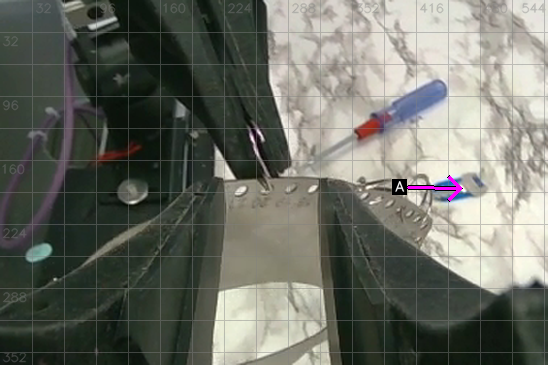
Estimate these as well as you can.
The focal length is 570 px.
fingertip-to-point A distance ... 436 mm
